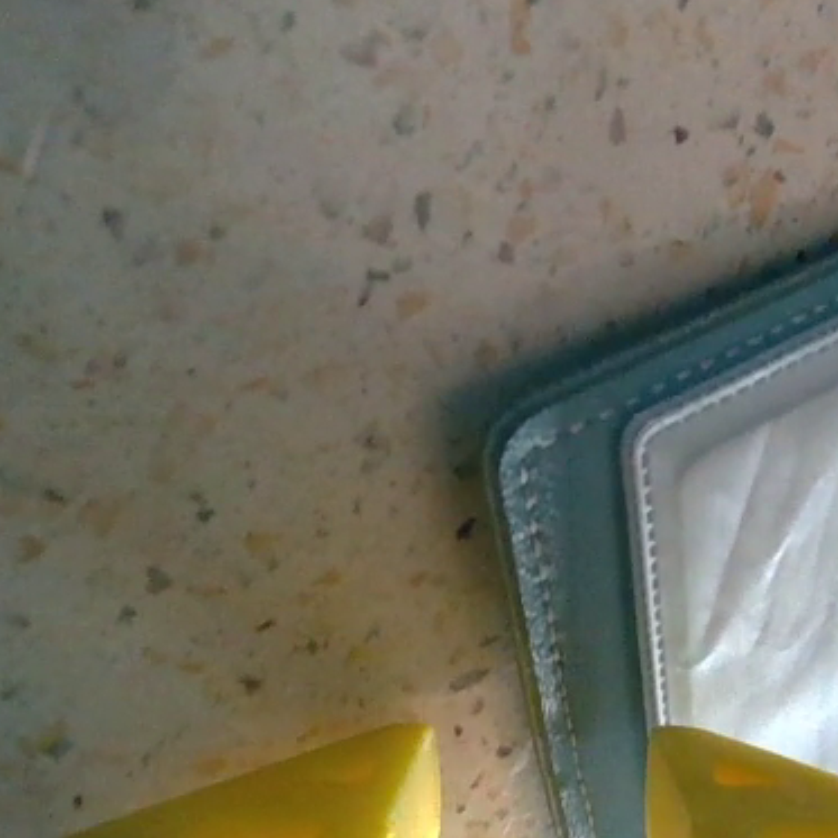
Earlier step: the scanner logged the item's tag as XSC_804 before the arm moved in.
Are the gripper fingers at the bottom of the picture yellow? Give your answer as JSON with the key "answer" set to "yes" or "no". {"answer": "yes"}
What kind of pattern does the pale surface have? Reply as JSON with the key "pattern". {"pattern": "speckled"}
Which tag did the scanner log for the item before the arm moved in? XSC_804
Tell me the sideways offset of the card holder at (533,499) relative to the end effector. Estimate: 0.1 cm to the left.
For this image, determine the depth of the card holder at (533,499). I'd estimate 7.9 cm.
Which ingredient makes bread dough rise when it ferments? yeast
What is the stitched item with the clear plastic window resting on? a speckled surface
